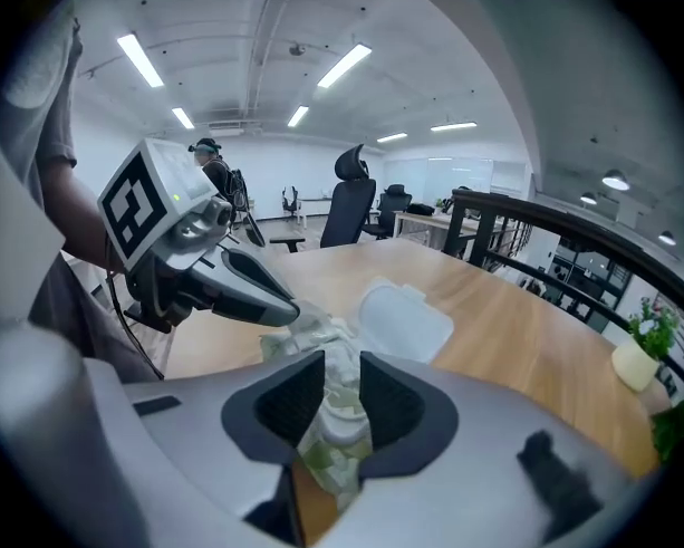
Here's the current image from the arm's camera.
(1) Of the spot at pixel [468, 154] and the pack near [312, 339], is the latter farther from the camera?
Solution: No
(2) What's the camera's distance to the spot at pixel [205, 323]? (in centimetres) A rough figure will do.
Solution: 24 cm
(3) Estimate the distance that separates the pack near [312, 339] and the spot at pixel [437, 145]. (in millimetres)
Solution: 6049 mm
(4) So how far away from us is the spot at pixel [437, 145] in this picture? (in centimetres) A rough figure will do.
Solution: 383 cm
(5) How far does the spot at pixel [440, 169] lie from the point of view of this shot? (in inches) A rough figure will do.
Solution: 159 in
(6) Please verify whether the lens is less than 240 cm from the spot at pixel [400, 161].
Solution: No
